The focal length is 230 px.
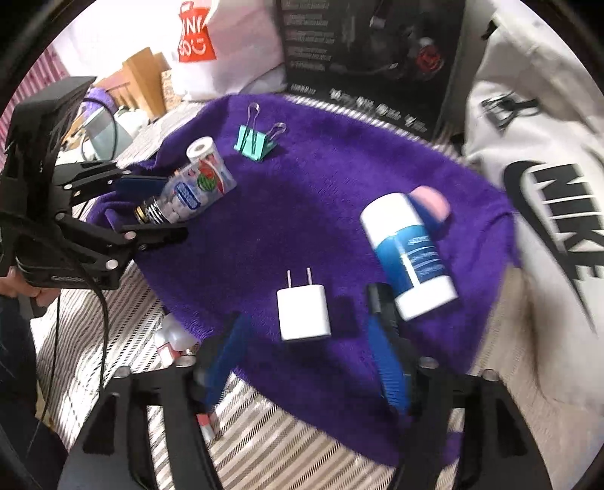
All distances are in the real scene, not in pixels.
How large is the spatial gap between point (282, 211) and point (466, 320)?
0.506ft

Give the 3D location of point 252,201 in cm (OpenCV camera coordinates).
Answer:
(-4.6, -4.7, 18.8)

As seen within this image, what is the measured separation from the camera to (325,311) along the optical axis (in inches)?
4.82

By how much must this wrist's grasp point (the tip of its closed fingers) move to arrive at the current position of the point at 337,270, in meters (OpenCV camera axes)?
(0.019, -0.027, 0.027)

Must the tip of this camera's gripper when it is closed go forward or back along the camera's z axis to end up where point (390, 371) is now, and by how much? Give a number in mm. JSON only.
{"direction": "back", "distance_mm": 51}

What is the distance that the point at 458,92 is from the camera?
0.502ft

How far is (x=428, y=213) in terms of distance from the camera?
14.9 centimetres

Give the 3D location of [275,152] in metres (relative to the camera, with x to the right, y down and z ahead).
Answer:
(-0.031, -0.103, 0.212)

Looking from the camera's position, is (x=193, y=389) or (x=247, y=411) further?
(x=247, y=411)

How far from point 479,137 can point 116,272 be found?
30.5 centimetres

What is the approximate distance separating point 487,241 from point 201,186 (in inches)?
8.93

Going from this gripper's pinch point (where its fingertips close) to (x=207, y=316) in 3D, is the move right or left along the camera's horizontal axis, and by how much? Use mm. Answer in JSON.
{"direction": "left", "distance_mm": 61}

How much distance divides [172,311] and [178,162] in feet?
0.581

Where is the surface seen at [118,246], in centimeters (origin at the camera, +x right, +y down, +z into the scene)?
(-12.1, -0.7, 11.2)

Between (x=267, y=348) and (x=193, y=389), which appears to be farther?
(x=267, y=348)

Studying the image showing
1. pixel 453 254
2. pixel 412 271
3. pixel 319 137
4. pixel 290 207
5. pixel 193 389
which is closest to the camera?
pixel 193 389

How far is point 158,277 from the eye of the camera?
0.137 meters

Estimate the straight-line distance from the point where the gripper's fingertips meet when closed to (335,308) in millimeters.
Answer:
24

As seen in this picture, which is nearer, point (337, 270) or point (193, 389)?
point (193, 389)

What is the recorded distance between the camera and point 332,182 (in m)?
0.189

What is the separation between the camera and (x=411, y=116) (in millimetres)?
202

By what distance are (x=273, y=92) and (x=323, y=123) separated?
0.156 m

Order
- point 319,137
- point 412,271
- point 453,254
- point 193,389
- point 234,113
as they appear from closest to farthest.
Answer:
1. point 193,389
2. point 412,271
3. point 453,254
4. point 319,137
5. point 234,113

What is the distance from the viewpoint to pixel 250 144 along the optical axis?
20.7 centimetres

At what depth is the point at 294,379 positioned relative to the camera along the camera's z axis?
0.122 metres

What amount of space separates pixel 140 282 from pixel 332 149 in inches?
8.61

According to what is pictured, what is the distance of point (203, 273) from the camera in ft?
0.535
